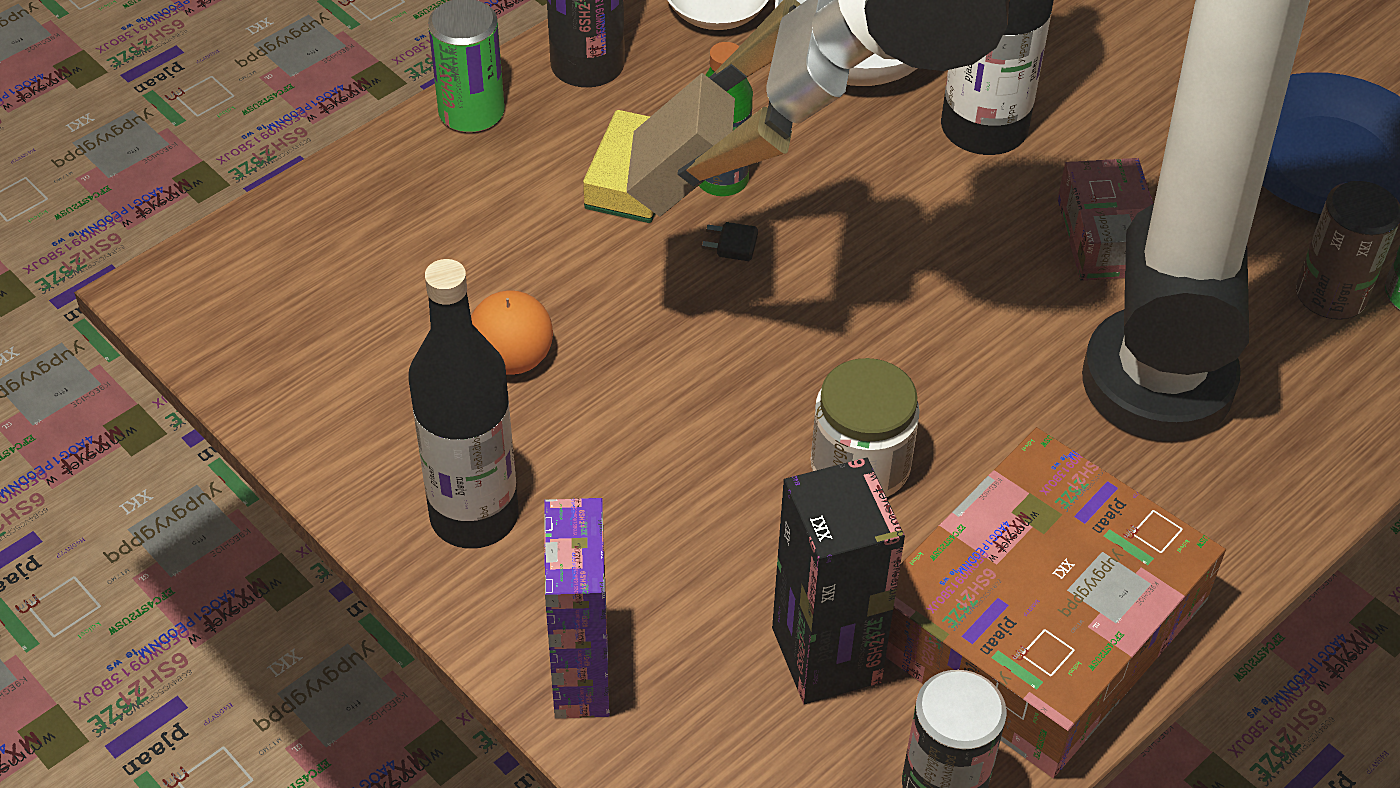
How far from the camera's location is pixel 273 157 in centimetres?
314.5

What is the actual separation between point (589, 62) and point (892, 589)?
2.448ft

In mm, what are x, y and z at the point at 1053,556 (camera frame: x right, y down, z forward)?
(282, 129, 1645)

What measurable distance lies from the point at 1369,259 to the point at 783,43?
59.9cm

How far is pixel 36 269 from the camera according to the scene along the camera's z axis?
299.5cm

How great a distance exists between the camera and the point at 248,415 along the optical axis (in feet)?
5.967

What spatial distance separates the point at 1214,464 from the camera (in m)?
1.801

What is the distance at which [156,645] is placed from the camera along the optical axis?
102.36 inches

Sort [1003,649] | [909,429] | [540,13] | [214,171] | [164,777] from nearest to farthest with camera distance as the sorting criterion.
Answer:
[1003,649], [909,429], [164,777], [214,171], [540,13]

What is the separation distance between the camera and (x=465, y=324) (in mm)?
1553

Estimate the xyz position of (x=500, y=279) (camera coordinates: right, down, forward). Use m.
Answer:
(-0.186, -0.107, 1.924)

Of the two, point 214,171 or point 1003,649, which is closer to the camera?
point 1003,649

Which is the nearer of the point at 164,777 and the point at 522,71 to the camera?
the point at 522,71

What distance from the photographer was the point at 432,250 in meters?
1.946

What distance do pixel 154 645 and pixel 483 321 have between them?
1009 millimetres

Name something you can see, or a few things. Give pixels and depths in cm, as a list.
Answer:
- bottle [462,419]: 159.7 cm

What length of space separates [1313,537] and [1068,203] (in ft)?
1.323

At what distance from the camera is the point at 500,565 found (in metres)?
1.723
